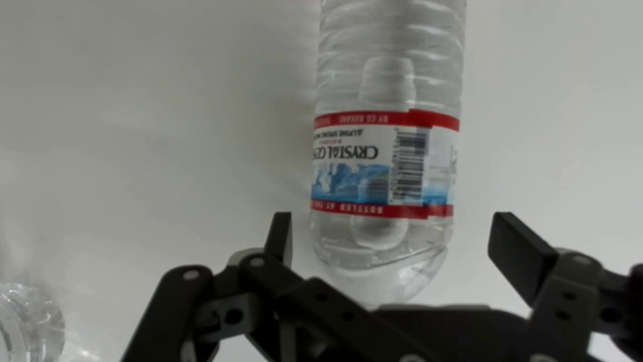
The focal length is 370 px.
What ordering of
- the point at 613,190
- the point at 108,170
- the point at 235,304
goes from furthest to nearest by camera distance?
the point at 108,170 → the point at 613,190 → the point at 235,304

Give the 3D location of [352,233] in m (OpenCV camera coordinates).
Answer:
(0.012, 0.020, 0.148)

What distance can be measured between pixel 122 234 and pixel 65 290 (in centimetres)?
5.1

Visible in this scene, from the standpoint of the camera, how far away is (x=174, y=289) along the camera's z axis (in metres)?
0.101

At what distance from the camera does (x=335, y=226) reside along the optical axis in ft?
0.496

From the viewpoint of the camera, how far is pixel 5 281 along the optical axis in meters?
0.233

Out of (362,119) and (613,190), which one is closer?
(362,119)

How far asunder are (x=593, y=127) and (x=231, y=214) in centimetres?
20.4

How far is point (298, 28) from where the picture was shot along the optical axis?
21.3cm

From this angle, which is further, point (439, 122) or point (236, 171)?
point (236, 171)

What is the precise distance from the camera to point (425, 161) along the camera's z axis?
0.474ft

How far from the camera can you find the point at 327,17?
0.168 m

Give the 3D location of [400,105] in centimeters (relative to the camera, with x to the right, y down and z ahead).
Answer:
(3.0, -3.1, 14.5)

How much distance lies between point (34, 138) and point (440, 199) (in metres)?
0.246

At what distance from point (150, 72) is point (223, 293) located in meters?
0.168

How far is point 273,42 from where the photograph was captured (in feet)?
0.704

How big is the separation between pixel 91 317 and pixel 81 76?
147mm

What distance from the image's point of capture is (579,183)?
196 millimetres

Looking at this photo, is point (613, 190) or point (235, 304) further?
point (613, 190)

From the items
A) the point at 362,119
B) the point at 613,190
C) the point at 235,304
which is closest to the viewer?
the point at 235,304

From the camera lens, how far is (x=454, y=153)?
0.157 metres

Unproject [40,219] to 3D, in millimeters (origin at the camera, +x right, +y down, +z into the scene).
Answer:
(-177, 22, 231)

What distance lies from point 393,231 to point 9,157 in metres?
0.245
